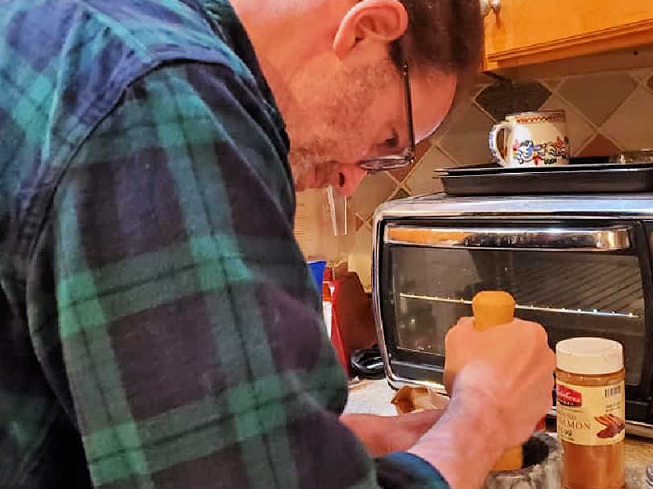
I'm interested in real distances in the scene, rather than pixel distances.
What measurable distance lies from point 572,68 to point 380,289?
0.55 meters

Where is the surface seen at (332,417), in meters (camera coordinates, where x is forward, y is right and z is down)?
(0.39, 0.00, 0.09)

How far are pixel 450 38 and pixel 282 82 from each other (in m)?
0.18

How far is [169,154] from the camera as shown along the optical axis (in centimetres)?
36

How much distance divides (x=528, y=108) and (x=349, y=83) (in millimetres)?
892

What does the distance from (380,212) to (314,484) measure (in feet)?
2.60

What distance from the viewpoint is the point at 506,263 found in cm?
104

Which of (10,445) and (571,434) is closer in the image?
(10,445)

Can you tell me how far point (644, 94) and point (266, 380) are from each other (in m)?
1.13

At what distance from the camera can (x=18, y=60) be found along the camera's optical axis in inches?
16.4

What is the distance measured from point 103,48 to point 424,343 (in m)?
0.83

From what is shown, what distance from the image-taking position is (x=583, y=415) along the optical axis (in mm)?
823

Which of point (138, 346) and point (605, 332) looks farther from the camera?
point (605, 332)

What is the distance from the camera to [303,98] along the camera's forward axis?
0.60m

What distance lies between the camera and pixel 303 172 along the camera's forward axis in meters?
0.66

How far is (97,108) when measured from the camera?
36 cm

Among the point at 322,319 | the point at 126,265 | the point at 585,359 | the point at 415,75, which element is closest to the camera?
the point at 126,265

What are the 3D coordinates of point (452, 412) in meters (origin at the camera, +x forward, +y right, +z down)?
(0.60, 0.10, 0.14)

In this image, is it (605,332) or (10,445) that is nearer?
(10,445)

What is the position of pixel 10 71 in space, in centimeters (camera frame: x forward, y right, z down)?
(41, -17, -9)

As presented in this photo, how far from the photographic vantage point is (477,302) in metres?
0.73

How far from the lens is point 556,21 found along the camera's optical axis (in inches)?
39.9

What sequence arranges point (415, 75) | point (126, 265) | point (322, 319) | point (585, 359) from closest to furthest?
point (126, 265) < point (322, 319) < point (415, 75) < point (585, 359)
